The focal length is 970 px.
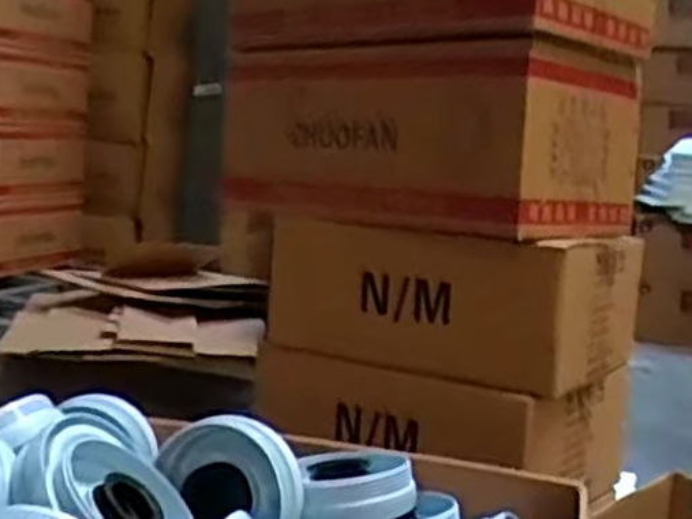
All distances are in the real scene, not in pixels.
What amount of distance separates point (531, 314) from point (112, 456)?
102.4 centimetres

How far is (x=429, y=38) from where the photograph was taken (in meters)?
1.761

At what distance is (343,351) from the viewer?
1872mm

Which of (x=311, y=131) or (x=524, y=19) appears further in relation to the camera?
(x=311, y=131)

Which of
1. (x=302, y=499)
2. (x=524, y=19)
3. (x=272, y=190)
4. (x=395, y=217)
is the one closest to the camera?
(x=302, y=499)

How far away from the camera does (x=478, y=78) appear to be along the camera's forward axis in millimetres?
1623

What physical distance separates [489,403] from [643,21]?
823 millimetres

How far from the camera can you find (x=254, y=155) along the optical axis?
196.7 cm

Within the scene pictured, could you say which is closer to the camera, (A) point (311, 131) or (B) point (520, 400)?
(B) point (520, 400)

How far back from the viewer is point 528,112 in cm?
163.9

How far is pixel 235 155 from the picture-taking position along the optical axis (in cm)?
201.5

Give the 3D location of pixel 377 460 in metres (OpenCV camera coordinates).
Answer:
(0.030, 0.189, 0.909)

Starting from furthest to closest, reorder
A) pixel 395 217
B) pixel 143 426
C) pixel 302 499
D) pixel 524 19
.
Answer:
pixel 395 217, pixel 524 19, pixel 143 426, pixel 302 499

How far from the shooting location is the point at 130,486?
0.773 m

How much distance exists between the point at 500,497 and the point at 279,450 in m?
0.257

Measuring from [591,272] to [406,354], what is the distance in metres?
0.378

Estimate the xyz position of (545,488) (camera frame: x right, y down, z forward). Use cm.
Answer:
(18.6, 21.3, 90.0)

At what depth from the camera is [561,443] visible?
1.737 m

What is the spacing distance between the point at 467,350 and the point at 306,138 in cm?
51.4

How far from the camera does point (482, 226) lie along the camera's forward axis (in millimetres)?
1659

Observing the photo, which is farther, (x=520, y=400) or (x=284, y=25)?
(x=284, y=25)

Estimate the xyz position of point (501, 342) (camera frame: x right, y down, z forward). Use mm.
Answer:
(276, 146, 1710)

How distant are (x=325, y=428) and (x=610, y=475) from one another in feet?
1.982
